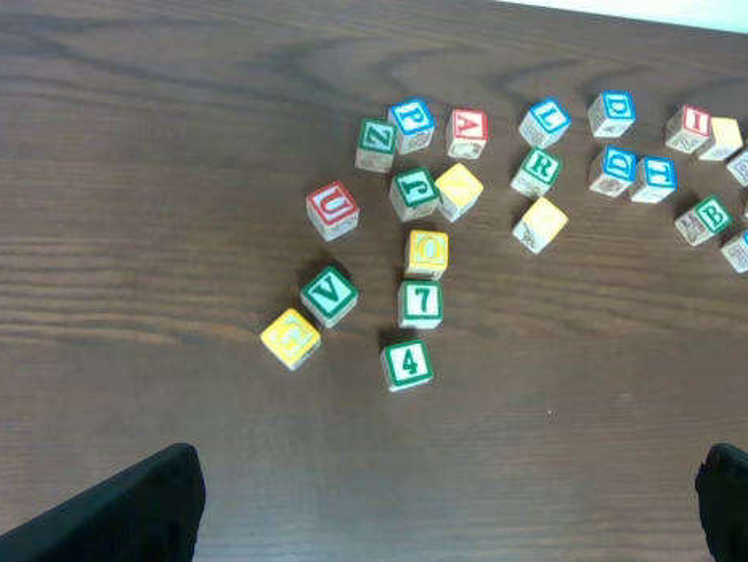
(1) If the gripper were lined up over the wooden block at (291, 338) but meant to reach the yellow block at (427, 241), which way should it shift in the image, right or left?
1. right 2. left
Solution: 1
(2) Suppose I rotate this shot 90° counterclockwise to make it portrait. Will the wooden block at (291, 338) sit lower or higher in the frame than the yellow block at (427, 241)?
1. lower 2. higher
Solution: 1
